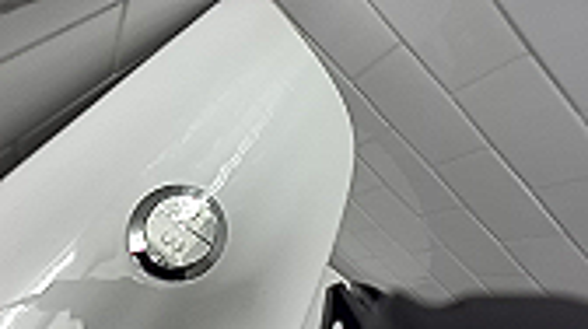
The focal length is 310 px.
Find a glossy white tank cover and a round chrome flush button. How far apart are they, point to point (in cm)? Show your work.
Glossy white tank cover: pixel (222, 120), depth ≈ 22.7 cm
Round chrome flush button: pixel (180, 225), depth ≈ 19.3 cm
Offset in the image plane ≈ 7.3 cm
Depth offset = 22.7 - 19.3 = 3.4 cm
Straight-line distance = sqrt(offset in the image plane^2 + depth offset^2) = sqrt(7.3^2 + 3.4^2) = 8.1 cm
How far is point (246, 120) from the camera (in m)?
0.237
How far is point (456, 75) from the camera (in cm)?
30.0
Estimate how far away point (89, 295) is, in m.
0.162
